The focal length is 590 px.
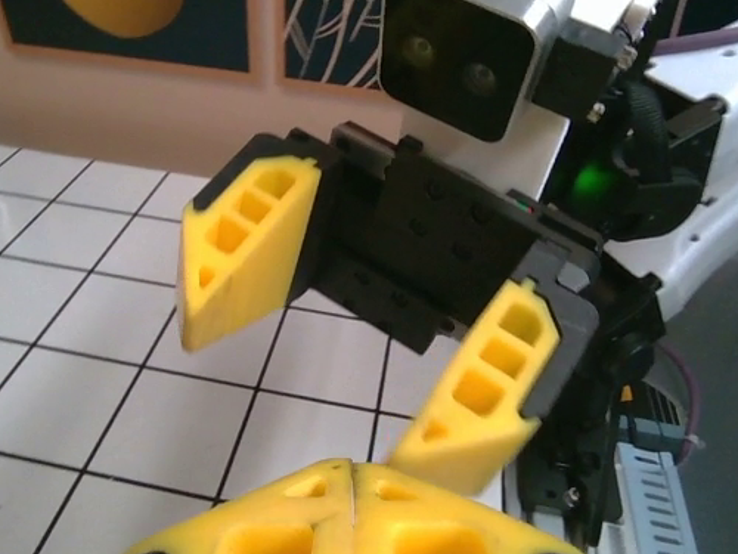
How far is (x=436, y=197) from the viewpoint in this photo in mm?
188

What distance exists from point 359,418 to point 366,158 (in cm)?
30.6

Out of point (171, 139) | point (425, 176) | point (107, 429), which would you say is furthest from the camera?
point (171, 139)

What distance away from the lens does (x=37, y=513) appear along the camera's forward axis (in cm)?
38.0

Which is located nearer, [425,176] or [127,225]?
[425,176]

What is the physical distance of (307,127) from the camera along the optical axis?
0.72 meters

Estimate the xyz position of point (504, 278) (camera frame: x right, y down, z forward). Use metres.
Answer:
(0.043, 0.000, 0.190)

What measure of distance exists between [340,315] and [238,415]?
0.14 meters

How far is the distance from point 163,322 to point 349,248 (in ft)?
1.17

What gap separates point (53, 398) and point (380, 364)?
267 mm

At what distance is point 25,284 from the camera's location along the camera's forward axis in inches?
21.25

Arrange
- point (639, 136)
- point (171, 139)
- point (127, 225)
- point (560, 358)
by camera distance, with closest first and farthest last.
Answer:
1. point (560, 358)
2. point (639, 136)
3. point (127, 225)
4. point (171, 139)

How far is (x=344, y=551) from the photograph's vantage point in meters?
0.07

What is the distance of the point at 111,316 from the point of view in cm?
52.0

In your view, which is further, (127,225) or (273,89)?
(273,89)

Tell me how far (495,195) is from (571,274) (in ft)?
0.11

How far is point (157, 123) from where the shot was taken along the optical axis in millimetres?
739

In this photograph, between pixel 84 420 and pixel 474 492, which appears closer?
pixel 474 492

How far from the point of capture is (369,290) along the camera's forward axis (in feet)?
0.70

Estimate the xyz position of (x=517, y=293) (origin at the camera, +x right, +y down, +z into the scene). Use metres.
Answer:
(0.040, 0.004, 0.161)

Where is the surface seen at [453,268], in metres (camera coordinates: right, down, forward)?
(0.028, -0.003, 0.198)

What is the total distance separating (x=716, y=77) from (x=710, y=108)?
0.03 metres

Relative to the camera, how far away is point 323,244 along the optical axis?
21.3cm
